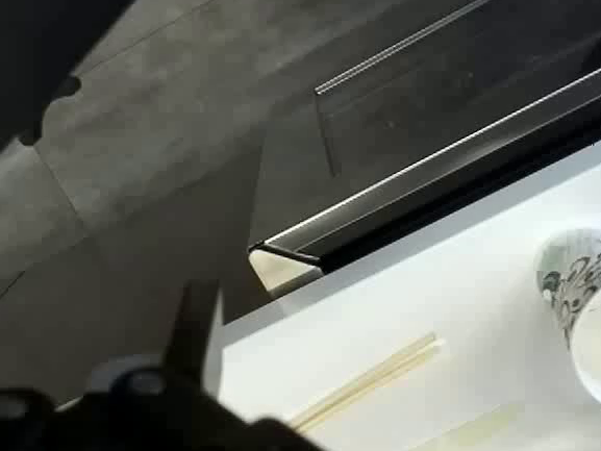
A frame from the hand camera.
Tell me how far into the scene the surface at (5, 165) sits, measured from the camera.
133.4 centimeters
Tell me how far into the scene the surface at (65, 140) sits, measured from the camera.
132.0 centimeters
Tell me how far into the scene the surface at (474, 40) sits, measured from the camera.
113.1 centimeters
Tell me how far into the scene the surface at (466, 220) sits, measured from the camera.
51.7 centimeters
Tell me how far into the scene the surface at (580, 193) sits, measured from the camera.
50.2 centimeters
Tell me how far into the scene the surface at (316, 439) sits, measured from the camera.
55.5 centimeters
